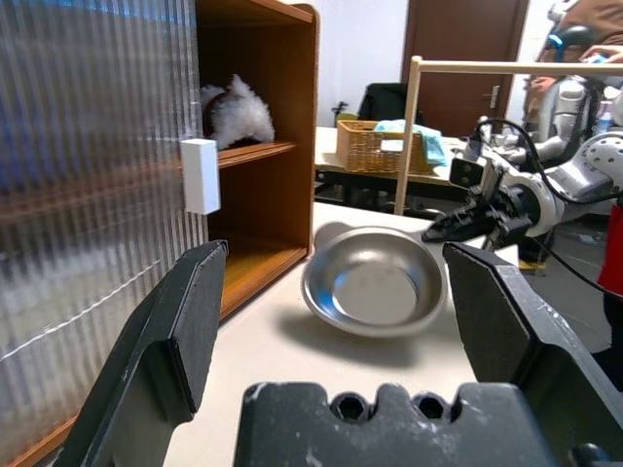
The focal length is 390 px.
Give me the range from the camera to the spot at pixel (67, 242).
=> About 24 centimeters.
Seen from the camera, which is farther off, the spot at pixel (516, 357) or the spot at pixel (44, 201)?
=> The spot at pixel (44, 201).
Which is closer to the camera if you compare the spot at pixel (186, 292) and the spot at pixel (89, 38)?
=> The spot at pixel (186, 292).
